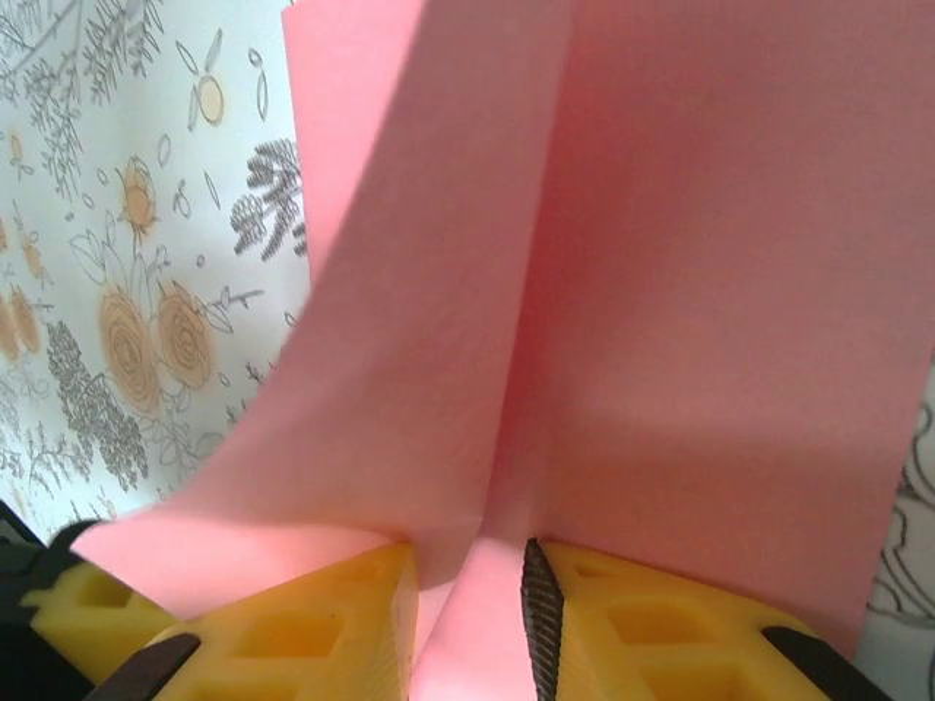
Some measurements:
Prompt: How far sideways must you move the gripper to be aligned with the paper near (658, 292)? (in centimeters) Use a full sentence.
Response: With respect to the gripper tips, the lateral displacement of the paper near (658, 292) is 2.2 centimeters right.

